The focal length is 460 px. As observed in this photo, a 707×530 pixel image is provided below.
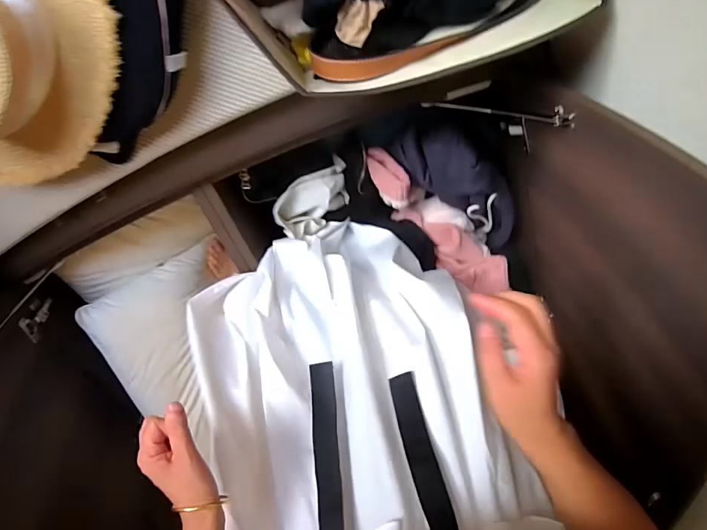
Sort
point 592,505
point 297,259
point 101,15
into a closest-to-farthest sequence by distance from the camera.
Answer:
1. point 592,505
2. point 101,15
3. point 297,259

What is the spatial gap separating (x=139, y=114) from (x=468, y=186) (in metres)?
0.51

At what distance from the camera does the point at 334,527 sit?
418 mm

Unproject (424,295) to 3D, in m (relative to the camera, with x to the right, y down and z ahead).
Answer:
(0.098, 0.042, 0.628)

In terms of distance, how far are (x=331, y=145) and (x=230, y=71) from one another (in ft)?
0.96

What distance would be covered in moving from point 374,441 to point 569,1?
0.53m

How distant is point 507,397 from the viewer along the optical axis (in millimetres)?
357

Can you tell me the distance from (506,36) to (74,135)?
48.1cm

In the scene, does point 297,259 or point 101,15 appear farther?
point 297,259

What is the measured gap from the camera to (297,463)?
0.51 metres

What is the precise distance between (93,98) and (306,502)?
0.51 meters

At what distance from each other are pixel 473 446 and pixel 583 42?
488 mm

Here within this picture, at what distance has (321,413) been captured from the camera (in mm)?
542

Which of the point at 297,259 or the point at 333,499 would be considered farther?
the point at 297,259

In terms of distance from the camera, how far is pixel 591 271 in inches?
22.12

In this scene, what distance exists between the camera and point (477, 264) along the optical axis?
0.83 meters

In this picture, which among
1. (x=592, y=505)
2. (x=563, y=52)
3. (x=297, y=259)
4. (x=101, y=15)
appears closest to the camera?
(x=592, y=505)

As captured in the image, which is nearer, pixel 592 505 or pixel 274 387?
pixel 592 505

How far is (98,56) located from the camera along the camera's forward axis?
0.39m

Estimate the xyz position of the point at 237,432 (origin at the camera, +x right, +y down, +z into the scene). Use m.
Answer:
(-0.149, 0.216, 0.552)

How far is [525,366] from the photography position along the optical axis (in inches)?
13.56

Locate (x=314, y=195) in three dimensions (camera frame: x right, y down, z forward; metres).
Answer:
(-0.066, -0.118, 0.769)

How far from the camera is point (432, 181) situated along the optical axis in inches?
30.41
